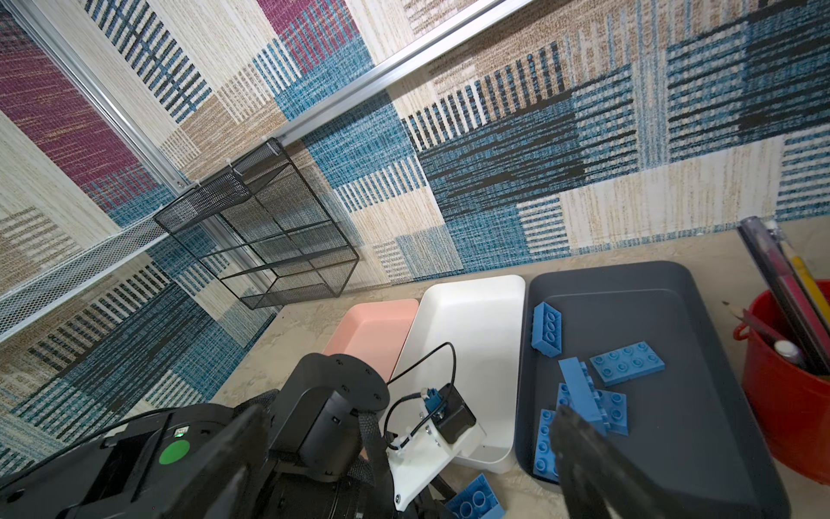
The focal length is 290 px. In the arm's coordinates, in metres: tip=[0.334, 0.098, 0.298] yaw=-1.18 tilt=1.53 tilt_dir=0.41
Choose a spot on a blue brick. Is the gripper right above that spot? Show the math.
Blue brick: pixel (540, 467)
Going straight down, the gripper lands: below the picture
Error right in the picture: about 0.021 m
Error up in the picture: about 0.098 m
Picture right, in the arm's axes = (cos(yaw), sin(yaw)) = (cos(-1.18), sin(-1.18)) = (0.381, -0.925)
Picture up, in the arm's axes = (-sin(yaw), cos(yaw)) = (0.925, 0.381)
Move = error right * picture right + error up * picture up = 0.021 * (0.381, -0.925) + 0.098 * (0.925, 0.381) = (0.099, 0.018) m
Target = tip + move = (0.334, 0.098) + (0.099, 0.018) = (0.433, 0.116) m
Length of the move = sqrt(0.099^2 + 0.018^2) = 0.101 m
Lined up (within 0.02 m)? 0.101 >= 0.02, so no
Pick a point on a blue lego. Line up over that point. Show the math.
Blue lego: pixel (632, 361)
Going straight down, the gripper lands: below the picture
Error right in the picture: about 0.155 m
Error up in the picture: about 0.171 m
Picture right, in the arm's axes = (cos(yaw), sin(yaw)) = (cos(-1.18), sin(-1.18)) = (0.381, -0.925)
Picture up, in the arm's axes = (-sin(yaw), cos(yaw)) = (0.925, 0.381)
Move = error right * picture right + error up * picture up = 0.155 * (0.381, -0.925) + 0.171 * (0.925, 0.381) = (0.217, -0.078) m
Target = tip + move = (0.334, 0.098) + (0.217, -0.078) = (0.551, 0.020) m
Length of the move = sqrt(0.217^2 + (-0.078)^2) = 0.231 m
Lined up already (within 0.02 m)? 0.231 >= 0.02, so no
